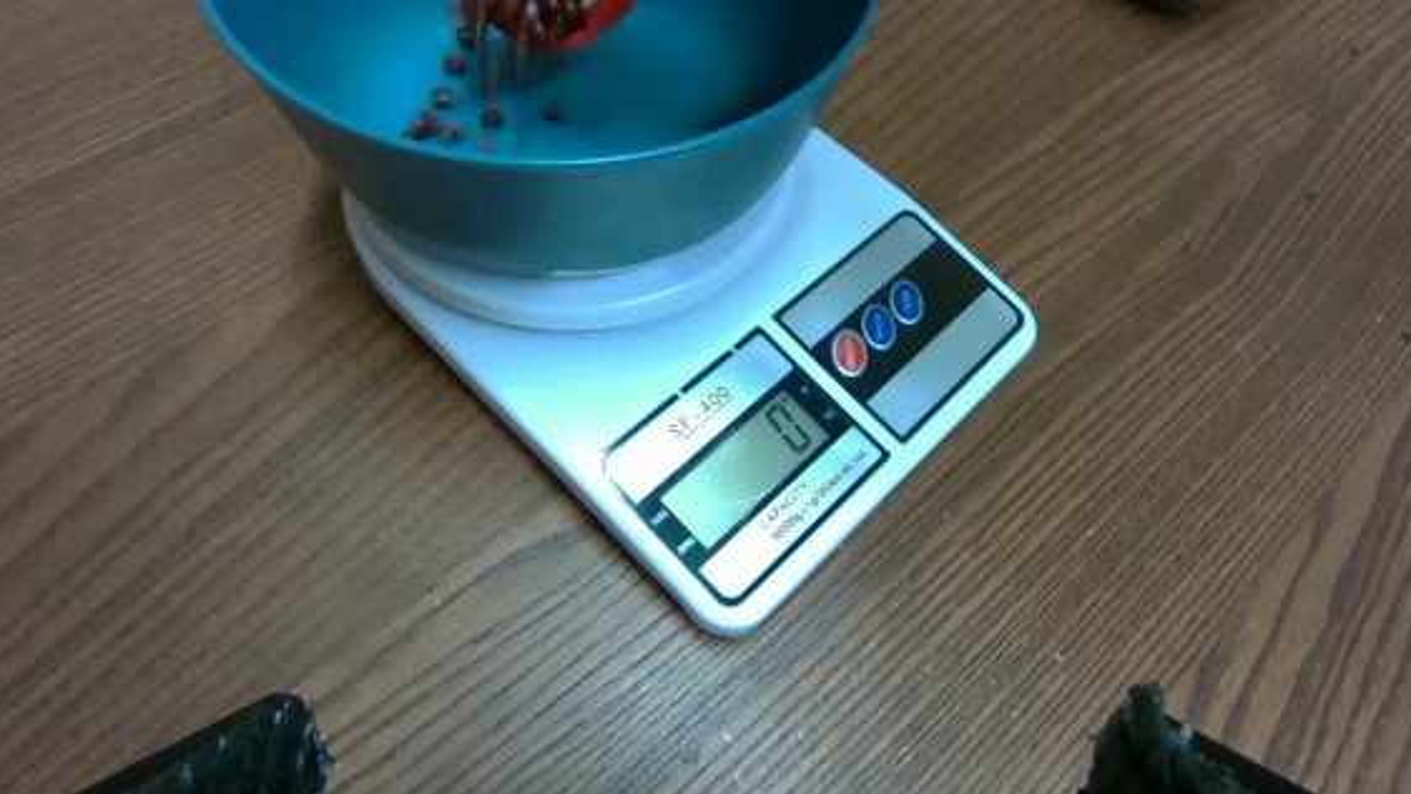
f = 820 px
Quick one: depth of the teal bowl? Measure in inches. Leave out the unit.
6.9
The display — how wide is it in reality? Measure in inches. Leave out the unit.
0.8
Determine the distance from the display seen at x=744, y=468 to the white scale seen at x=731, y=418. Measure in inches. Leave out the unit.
0.6
